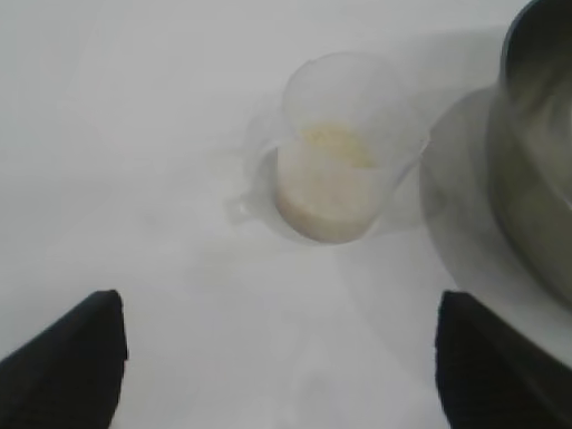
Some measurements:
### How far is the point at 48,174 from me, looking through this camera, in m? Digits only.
0.303

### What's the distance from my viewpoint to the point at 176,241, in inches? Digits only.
11.4

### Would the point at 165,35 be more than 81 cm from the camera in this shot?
no

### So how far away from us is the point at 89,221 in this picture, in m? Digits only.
0.291

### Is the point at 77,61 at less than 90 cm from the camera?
yes

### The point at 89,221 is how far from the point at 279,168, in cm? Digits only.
9.9

